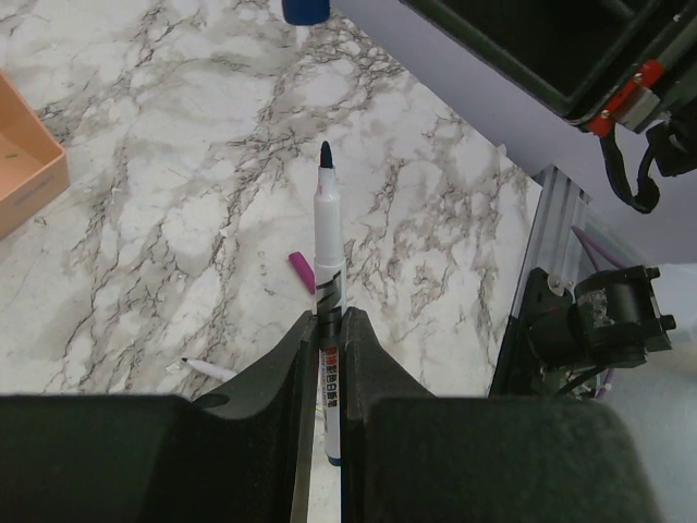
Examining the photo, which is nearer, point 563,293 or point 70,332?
point 70,332

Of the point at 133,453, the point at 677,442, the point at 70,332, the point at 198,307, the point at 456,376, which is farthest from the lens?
the point at 677,442

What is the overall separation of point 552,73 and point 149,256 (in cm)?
31.5

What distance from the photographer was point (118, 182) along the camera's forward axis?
34.6cm

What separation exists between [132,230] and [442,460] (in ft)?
1.178

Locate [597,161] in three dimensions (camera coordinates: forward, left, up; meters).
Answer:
(0.629, -0.364, 0.157)

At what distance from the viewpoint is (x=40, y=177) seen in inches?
11.29

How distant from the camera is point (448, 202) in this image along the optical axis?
0.528 metres

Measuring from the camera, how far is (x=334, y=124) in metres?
0.486

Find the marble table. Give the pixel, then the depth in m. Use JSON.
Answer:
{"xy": [163, 218], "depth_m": 0.353}

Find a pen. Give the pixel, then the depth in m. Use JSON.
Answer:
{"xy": [325, 223], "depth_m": 0.129}

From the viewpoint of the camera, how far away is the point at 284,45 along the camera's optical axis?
49.7 centimetres

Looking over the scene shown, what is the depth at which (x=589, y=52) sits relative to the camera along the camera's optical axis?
0.102 m

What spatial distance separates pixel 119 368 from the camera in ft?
0.978

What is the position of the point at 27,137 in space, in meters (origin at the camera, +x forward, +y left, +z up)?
(0.302, 0.232, 0.093)

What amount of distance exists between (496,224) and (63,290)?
472mm

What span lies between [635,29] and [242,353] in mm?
314

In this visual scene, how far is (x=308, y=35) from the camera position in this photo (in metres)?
0.523

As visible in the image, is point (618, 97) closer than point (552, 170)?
Yes
